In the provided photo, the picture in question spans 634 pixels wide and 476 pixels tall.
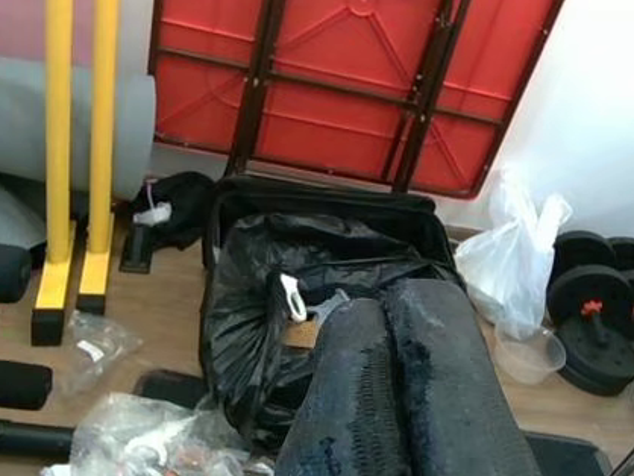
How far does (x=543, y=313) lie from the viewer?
4.330 ft

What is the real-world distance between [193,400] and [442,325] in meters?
0.976

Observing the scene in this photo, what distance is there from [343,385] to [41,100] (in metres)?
1.088

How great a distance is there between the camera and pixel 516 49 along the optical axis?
1238 millimetres

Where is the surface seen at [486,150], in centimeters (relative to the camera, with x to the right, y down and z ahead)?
(39.0, -20.1, 136.2)

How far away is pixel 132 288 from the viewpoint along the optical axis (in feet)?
3.866

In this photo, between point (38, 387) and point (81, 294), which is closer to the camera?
point (38, 387)

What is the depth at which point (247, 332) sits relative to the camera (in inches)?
35.06

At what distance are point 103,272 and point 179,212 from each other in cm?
22.6

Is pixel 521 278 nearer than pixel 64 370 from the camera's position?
No

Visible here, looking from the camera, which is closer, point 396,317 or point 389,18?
point 396,317

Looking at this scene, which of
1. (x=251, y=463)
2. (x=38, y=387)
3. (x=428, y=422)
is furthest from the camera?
(x=251, y=463)

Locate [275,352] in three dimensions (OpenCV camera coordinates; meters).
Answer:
(-0.055, 0.161, 0.887)

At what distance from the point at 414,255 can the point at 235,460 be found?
0.482 meters

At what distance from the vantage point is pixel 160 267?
4.076 feet

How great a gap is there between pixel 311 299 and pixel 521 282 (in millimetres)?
527

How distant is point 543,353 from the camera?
1.289 metres

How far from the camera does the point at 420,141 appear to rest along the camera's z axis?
127.3cm

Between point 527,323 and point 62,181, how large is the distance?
96.1 cm

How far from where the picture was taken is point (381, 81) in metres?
1.253

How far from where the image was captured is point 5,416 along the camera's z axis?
932 mm

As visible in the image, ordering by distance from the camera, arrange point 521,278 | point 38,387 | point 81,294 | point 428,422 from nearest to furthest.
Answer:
point 428,422
point 38,387
point 81,294
point 521,278

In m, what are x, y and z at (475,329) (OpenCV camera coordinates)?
(0.022, 0.012, 0.083)
